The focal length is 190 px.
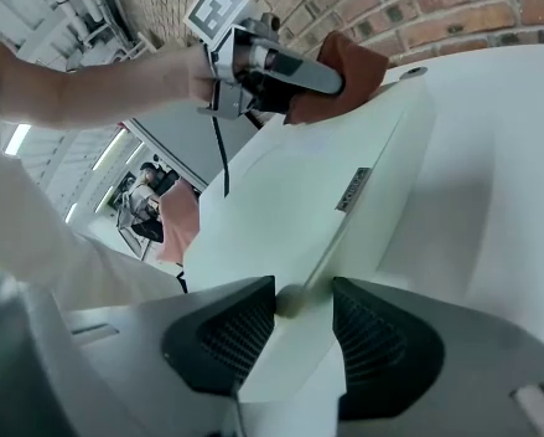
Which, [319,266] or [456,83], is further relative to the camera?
[456,83]

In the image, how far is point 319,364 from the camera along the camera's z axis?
0.118m

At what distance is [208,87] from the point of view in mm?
196

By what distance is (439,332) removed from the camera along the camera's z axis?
4.0 cm

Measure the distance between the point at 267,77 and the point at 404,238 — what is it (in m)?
0.230

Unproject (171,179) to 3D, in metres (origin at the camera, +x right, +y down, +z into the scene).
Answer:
(-1.440, -0.514, 2.549)

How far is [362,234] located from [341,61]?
0.562 feet

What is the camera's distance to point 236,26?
126 mm

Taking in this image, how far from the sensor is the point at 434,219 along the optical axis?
0.115 meters

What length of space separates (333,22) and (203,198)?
750mm

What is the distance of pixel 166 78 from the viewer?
0.185 m

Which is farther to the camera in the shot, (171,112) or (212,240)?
(171,112)

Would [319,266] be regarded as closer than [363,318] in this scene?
No

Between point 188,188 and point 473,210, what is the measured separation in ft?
5.672

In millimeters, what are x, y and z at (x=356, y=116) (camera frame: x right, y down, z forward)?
(87, -108, 165)

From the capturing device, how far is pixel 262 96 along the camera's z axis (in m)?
0.214

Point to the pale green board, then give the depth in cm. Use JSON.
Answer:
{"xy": [309, 183], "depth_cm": 14.6}

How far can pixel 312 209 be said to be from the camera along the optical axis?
0.132m
